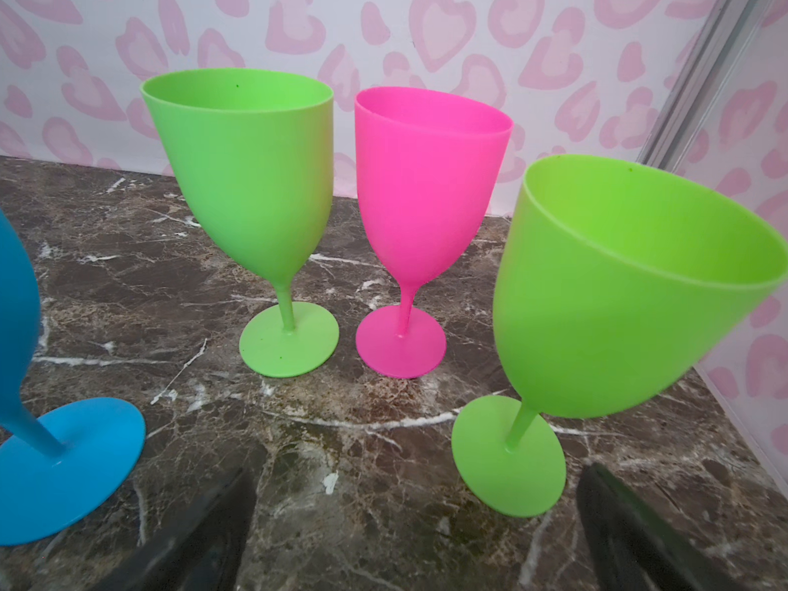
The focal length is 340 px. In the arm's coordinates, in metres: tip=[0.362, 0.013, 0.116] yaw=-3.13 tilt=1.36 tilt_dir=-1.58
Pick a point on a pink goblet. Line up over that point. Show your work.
Pink goblet: at (432, 138)
Going straight down, the gripper lands at: (390, 589)
Offset right in the image: about 0.005 m
Offset up in the image: about 0.110 m
Image right, in the arm's axes = (cos(yaw), sin(yaw)) = (cos(-3.13), sin(-3.13)) = (-1.000, -0.012)
Image up, in the arm's axes = (-sin(yaw), cos(yaw)) = (0.012, -1.000)
Move = offset right * image right + offset up * image up = 0.005 * (-1.000, -0.012) + 0.110 * (0.012, -1.000) = (-0.004, -0.110) m
New position = tip + move = (0.362, 0.013) + (-0.004, -0.110) = (0.358, -0.097) m
Length of the move = sqrt((-0.004)^2 + (-0.110)^2) = 0.110 m
Lined up before the move (within 0.02 m)? 0.110 >= 0.02, so no
